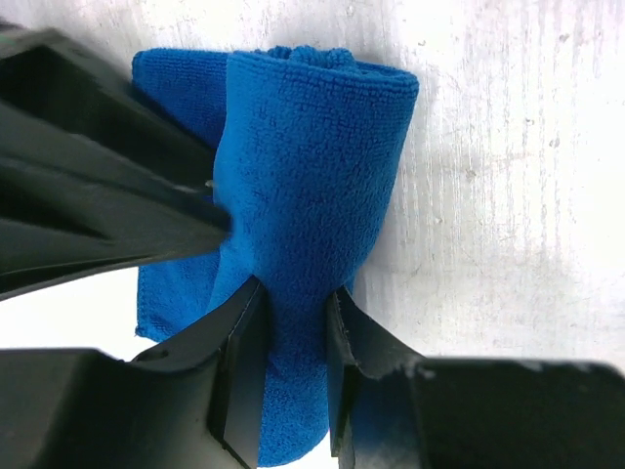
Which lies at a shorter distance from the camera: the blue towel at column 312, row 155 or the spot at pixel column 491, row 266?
blue towel at column 312, row 155
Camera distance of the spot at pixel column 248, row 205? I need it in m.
0.122
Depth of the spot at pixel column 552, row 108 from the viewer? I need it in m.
0.124
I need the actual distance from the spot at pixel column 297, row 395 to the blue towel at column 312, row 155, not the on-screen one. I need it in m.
0.086
